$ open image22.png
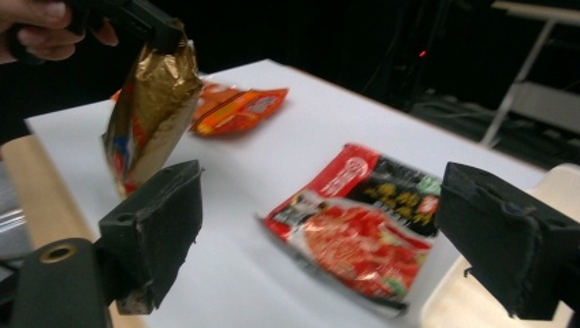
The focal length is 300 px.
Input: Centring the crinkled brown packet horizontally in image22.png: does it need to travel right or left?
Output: Right.
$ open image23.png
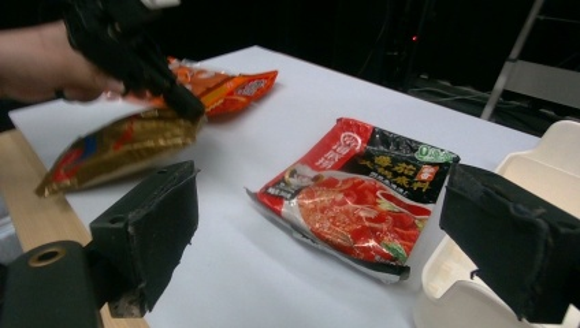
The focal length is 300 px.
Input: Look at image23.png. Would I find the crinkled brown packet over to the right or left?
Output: Left.
